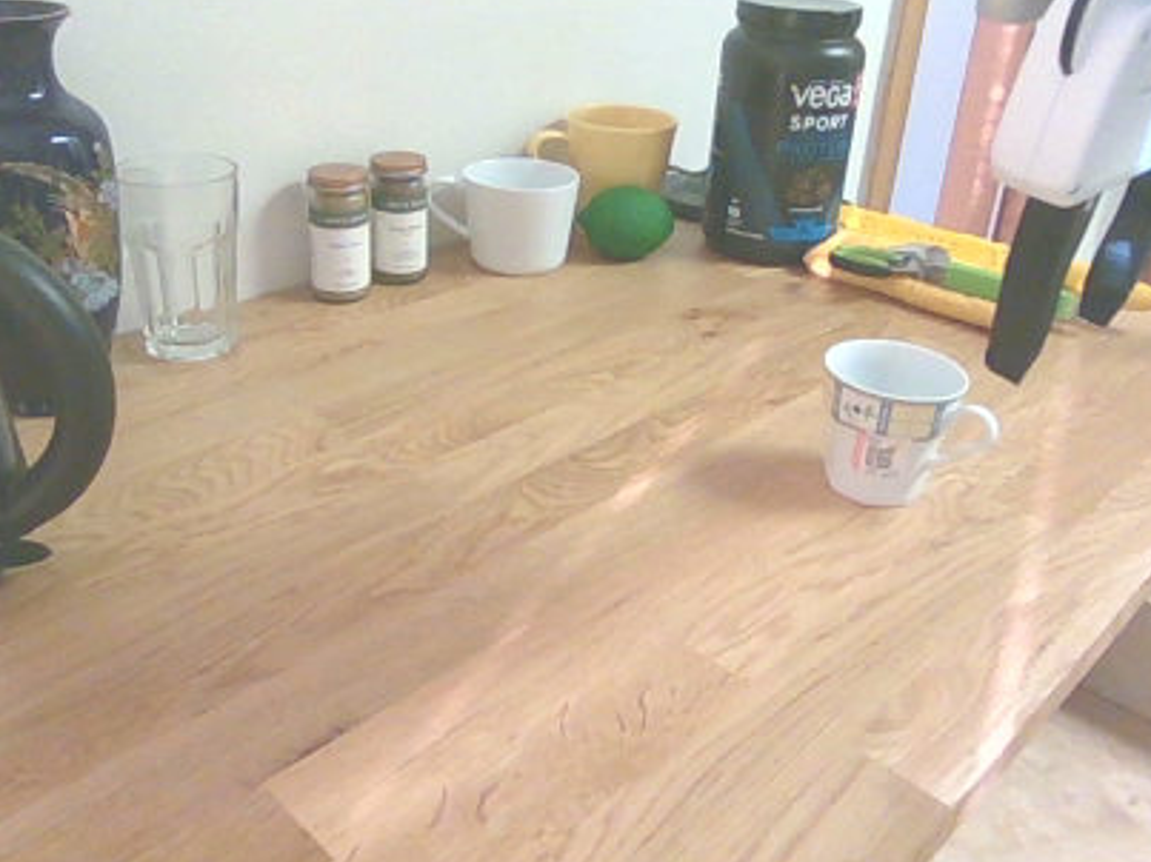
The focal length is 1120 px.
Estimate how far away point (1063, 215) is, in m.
0.45
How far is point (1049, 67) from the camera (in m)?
0.40
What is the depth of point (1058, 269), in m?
0.46
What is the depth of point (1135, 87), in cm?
39.8
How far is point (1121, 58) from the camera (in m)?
0.38
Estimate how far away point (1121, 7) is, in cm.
38.2
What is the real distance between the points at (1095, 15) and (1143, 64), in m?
0.03
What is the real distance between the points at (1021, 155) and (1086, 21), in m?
0.05
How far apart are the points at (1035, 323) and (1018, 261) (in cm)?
2.9
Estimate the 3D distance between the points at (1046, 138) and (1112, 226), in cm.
15.9
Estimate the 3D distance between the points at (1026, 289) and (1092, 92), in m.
0.11
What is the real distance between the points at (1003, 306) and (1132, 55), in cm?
13.3
